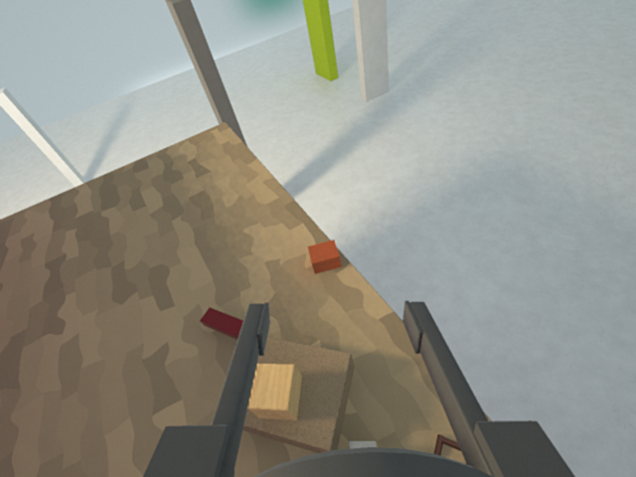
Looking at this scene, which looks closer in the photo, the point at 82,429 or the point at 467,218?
the point at 82,429

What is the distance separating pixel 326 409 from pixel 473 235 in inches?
55.57

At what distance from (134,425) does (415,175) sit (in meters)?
1.803

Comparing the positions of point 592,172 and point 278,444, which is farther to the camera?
point 592,172

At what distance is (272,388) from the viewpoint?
0.357m

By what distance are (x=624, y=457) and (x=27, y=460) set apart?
54.72 inches

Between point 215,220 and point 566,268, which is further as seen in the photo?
point 566,268

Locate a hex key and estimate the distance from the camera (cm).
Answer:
[444,441], 36.0 cm

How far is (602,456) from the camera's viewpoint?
951 mm

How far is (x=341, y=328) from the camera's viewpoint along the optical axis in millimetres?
479

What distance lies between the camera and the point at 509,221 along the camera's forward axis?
157.9cm

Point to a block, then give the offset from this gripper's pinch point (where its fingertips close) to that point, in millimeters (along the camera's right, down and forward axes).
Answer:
(275, 392), offset (-54, 128, 191)

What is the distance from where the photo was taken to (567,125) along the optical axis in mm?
1977

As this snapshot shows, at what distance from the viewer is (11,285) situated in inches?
26.61

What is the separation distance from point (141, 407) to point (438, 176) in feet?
5.916

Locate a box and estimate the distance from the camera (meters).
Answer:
(314, 397), 0.380 meters

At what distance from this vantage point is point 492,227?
5.164 ft

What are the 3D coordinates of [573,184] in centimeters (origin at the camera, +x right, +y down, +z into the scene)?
(128.1, -27.1, 166.0)

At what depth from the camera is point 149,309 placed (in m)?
0.568

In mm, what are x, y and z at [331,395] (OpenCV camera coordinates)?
(15, 179, 379)
